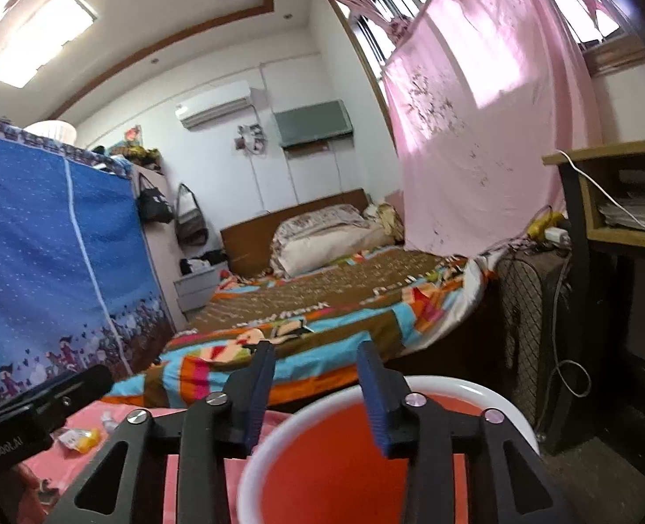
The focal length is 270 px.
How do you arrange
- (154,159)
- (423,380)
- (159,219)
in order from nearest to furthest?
1. (423,380)
2. (159,219)
3. (154,159)

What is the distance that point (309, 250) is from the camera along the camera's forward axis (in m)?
1.98

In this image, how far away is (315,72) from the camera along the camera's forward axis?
8.129 feet

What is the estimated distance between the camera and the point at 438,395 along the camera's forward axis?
0.27 metres

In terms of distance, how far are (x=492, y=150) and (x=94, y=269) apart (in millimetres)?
1927

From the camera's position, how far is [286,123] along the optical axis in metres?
2.43

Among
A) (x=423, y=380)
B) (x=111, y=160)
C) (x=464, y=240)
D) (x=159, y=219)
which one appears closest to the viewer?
(x=423, y=380)

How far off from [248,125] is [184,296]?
1.80 m

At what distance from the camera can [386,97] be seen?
5.198 ft

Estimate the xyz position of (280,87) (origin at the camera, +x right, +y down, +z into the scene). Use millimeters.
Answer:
(-423, -1889, 2463)

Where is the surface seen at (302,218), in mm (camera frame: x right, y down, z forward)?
(-166, -362, 2204)

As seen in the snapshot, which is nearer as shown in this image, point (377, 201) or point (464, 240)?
point (464, 240)

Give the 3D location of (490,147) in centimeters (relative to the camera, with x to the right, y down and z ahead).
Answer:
(67.4, -46.5, 86.1)

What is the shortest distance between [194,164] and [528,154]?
276.9 centimetres

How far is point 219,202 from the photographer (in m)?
2.52

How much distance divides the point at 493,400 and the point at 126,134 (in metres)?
3.64

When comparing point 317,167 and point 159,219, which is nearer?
point 159,219

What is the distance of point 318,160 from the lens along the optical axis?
258.0 centimetres

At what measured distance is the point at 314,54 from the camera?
2451mm

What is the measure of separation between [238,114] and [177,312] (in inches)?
80.96

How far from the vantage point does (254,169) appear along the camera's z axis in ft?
8.30

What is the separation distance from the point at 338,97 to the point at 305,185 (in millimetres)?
1064

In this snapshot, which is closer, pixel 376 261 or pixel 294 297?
pixel 294 297
